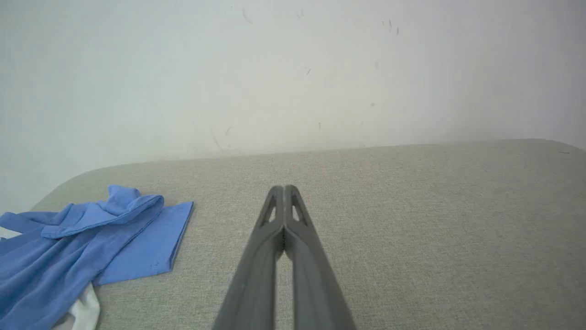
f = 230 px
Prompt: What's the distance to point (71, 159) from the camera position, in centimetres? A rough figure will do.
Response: 58 centimetres.

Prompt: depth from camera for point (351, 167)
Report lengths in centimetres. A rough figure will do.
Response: 37 centimetres.

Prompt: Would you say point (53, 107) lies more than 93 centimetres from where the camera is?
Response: No.

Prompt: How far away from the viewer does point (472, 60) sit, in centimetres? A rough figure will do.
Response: 48 centimetres.

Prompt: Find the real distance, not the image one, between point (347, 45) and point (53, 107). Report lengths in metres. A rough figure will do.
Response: 0.68 metres.

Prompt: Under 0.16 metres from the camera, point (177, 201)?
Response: No.

